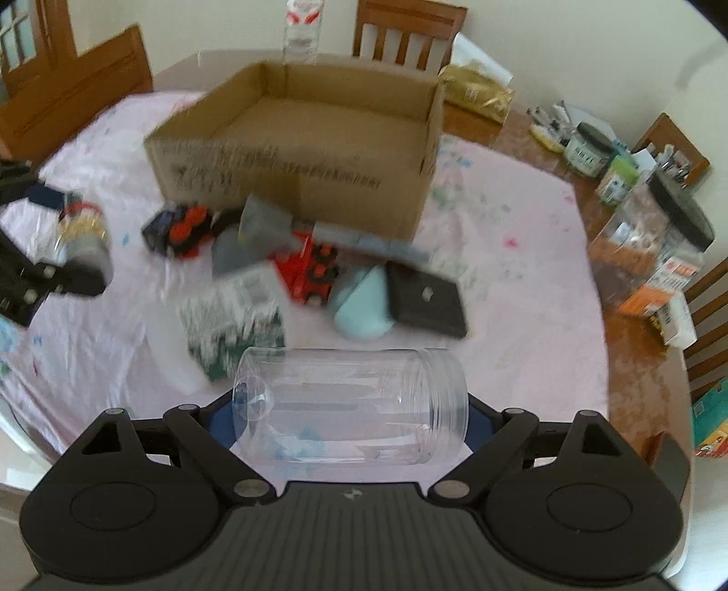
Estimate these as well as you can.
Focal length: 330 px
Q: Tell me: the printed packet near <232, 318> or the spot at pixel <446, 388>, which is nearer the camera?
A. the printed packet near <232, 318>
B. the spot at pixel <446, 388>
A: B
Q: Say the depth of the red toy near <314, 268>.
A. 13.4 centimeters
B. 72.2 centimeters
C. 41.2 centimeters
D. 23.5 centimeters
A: D
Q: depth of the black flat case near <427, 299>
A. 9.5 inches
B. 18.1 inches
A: A
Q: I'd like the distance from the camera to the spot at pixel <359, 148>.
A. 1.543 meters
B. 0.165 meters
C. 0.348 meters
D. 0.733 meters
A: C
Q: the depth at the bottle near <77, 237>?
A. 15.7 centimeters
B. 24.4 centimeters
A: A
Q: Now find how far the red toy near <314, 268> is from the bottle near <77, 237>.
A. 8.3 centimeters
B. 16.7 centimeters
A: B
